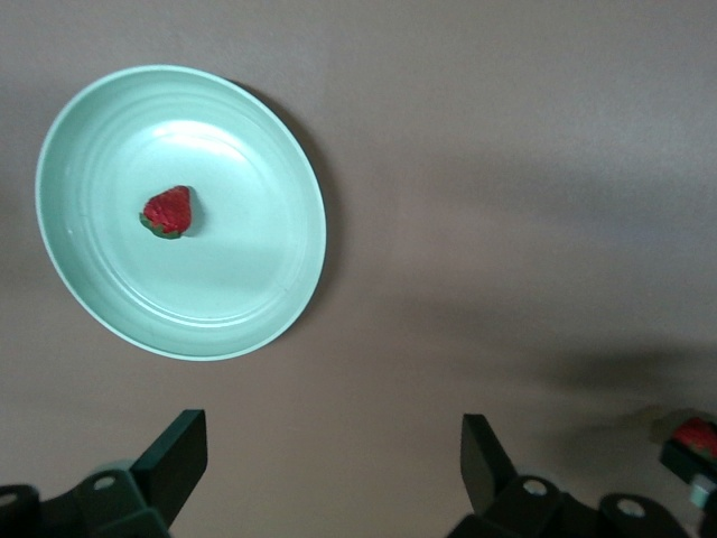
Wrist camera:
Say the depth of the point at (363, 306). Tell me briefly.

Its depth is about 0.321 metres.

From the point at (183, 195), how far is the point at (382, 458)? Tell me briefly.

Estimated: 0.258 metres.

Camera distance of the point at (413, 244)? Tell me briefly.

0.303 metres, roughly.

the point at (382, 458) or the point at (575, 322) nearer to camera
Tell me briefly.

The point at (575, 322).

